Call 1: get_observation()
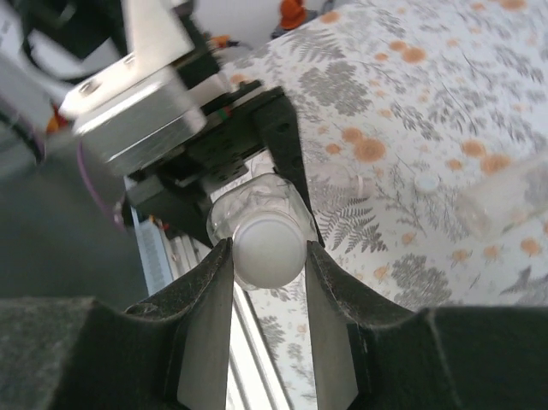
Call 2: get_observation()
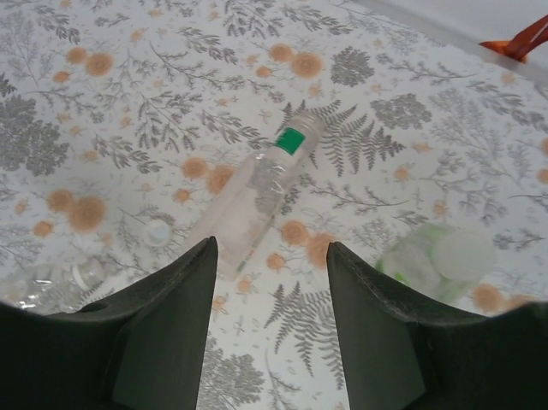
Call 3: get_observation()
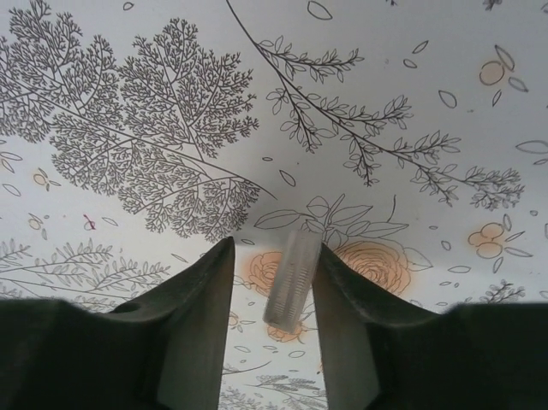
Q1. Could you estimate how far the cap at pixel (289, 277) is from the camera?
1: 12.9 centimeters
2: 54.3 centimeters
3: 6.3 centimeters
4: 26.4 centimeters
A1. 1

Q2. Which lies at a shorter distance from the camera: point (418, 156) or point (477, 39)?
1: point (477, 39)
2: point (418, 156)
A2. 1

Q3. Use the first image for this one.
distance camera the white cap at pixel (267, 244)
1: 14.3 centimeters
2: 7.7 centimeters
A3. 1

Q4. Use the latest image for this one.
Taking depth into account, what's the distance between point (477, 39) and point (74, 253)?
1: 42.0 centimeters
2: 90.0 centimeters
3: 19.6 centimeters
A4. 3

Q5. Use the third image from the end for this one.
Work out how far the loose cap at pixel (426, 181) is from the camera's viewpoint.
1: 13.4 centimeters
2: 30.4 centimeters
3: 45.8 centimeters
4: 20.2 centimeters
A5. 3

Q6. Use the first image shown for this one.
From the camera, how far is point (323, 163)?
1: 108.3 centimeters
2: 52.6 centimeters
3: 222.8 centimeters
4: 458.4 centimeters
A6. 2

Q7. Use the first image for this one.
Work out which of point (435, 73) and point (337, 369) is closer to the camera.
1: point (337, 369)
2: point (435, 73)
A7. 1

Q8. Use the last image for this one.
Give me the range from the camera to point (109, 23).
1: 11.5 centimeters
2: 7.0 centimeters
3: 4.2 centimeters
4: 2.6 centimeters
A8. 1

